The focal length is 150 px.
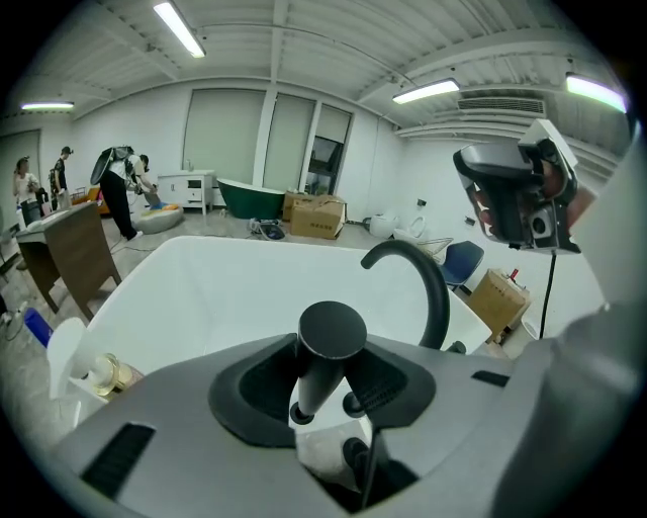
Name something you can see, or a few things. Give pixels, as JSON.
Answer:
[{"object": "faucet", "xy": [426, 283]}, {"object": "small jar", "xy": [106, 374]}]

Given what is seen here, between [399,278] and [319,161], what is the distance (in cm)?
319.2

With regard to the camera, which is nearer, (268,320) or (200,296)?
(200,296)

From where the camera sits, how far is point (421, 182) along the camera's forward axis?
2.731 m

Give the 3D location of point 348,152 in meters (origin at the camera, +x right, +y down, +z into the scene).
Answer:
(0.636, -2.392, 2.915)

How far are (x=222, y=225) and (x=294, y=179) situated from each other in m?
1.819

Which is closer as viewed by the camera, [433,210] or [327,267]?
[327,267]

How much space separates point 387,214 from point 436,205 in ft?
3.792

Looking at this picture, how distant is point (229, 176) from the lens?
2.642 meters

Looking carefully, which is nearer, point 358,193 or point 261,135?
point 261,135

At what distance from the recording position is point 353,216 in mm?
3741

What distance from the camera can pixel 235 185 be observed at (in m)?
2.197

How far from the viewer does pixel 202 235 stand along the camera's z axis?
1.785 metres

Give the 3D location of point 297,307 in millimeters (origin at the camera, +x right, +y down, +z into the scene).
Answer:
(-134, 288, 912)

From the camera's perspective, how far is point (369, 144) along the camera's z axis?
2881 millimetres

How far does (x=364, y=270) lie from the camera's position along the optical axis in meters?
0.949

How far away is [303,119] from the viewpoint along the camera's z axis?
2.467m

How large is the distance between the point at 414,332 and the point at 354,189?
3.357 metres
